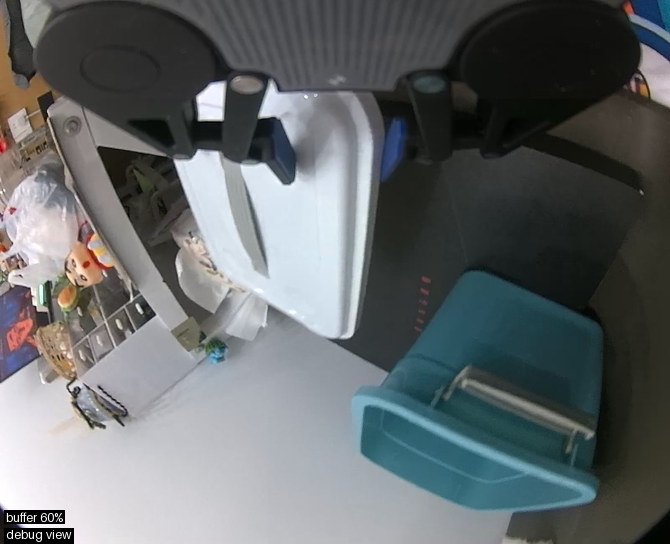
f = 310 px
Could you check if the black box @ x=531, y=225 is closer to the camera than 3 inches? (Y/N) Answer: N.
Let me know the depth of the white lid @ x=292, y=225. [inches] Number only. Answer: 7.9
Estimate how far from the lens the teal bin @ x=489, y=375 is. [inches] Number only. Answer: 5.4
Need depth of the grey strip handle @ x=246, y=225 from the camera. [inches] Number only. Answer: 8.4
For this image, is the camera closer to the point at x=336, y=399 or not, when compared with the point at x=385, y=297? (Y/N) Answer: N.
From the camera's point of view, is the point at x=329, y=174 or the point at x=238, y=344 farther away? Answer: point at x=238, y=344
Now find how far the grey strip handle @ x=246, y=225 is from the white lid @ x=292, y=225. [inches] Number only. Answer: 1.5
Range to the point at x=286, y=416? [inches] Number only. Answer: 17.4
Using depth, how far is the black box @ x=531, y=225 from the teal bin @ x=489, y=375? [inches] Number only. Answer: 4.8
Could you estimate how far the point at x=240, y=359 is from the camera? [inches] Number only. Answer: 20.7
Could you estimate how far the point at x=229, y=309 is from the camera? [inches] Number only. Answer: 19.8
